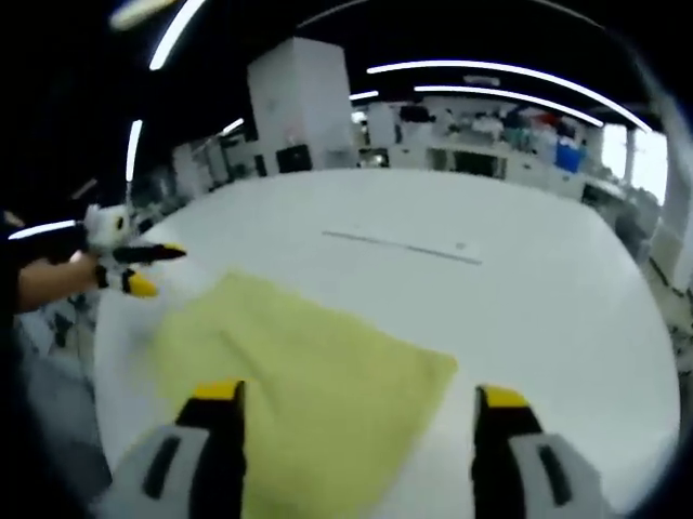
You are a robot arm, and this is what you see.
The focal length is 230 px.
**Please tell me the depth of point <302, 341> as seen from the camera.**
It's roughly 225 mm from the lens.

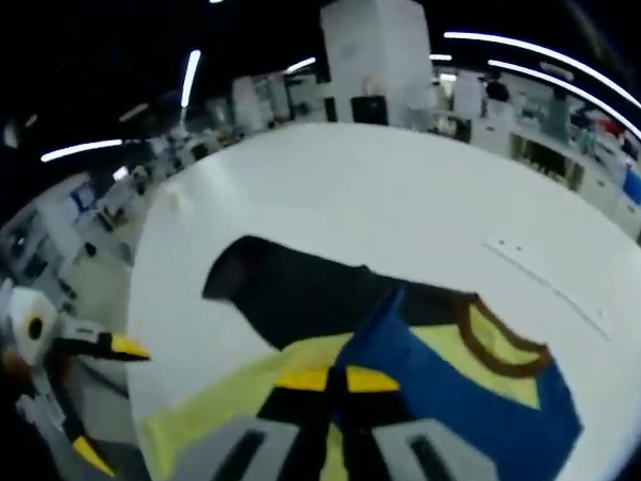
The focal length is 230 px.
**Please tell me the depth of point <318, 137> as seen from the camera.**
It's roughly 1015 mm from the lens.

